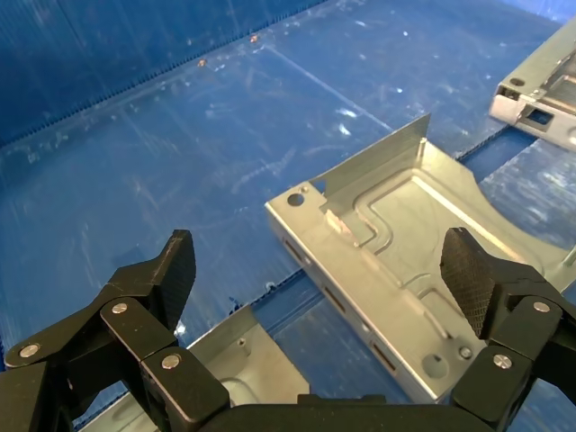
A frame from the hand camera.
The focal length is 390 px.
Query: Estimate how far from the lens the back-middle plate @ (398, 235) is. I need it in inches. A rough figure will do.
Result: 8
Query: Which one is less deep in the scene, the spot at pixel (389, 125) or the spot at pixel (72, 352)?
Result: spot at pixel (72, 352)
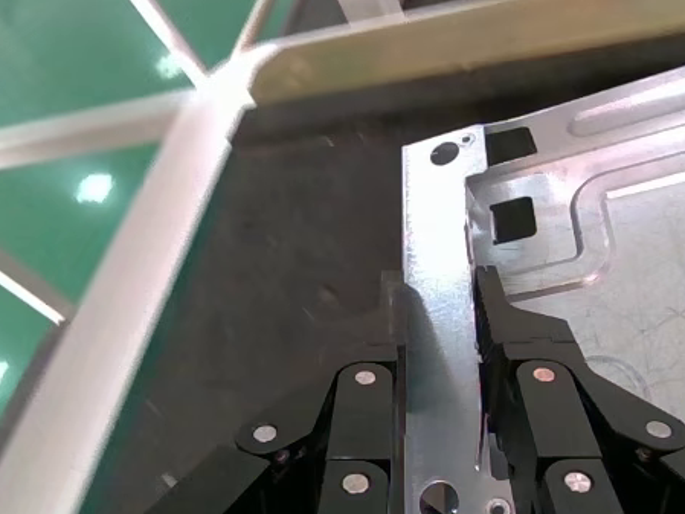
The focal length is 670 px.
Query: Estimate how far from the lens the spot at pixel (624, 429) is. I need it in inches. A rough figure will do.
Result: 4
Query: Which one is less deep in the scene, the spot at pixel (646, 427) or the flange @ (449, 372)?
Result: spot at pixel (646, 427)
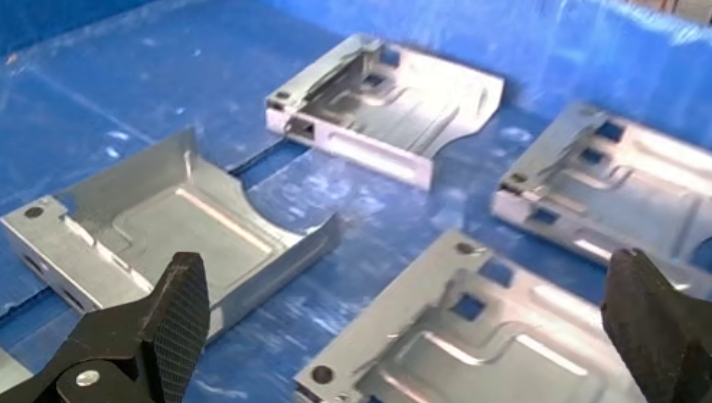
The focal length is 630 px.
Query: Estimate how far from the lens the front-middle plate @ (492, 373) is. I need it in inches. A rough figure will do.
Result: 10
Query: Which one is less deep in the scene, the spot at pixel (13, 53) or the spot at pixel (701, 36)?
Result: spot at pixel (701, 36)
